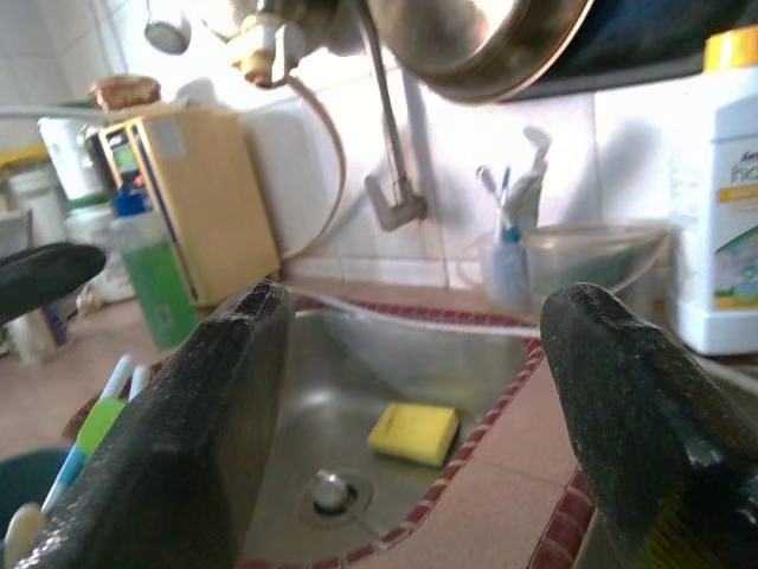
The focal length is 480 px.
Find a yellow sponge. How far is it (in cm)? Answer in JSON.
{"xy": [411, 432], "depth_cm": 56.4}
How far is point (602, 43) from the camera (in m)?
0.39
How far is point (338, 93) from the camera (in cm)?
62.5
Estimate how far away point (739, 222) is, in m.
0.33
